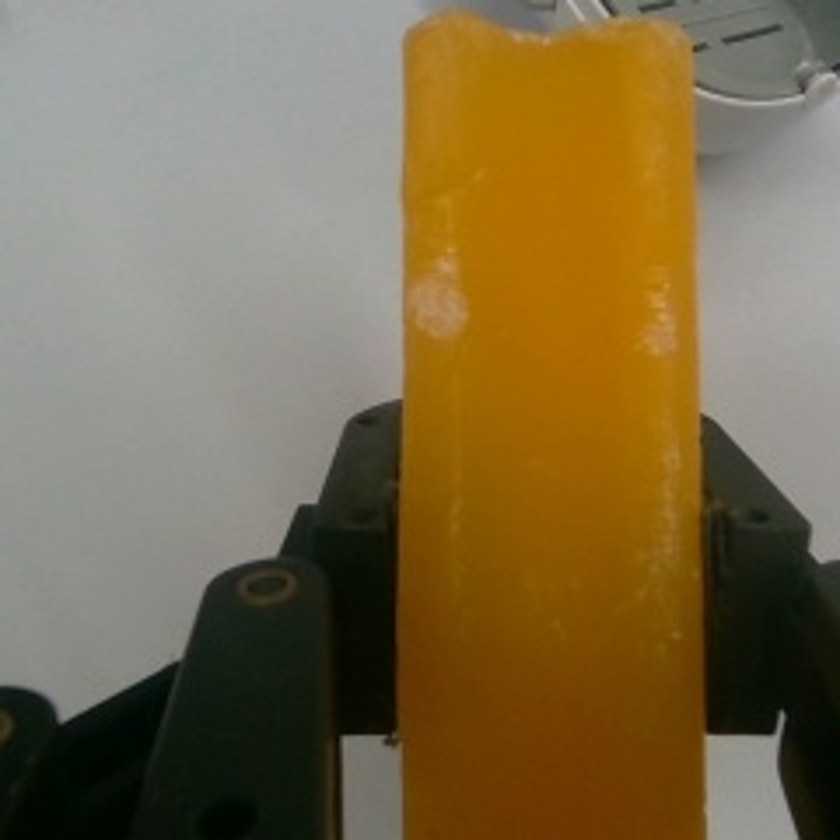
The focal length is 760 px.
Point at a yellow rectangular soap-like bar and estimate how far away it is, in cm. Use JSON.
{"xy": [551, 586], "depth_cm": 7.3}
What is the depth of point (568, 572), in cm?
7.3
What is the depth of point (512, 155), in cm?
7.6
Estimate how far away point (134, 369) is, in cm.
22.2
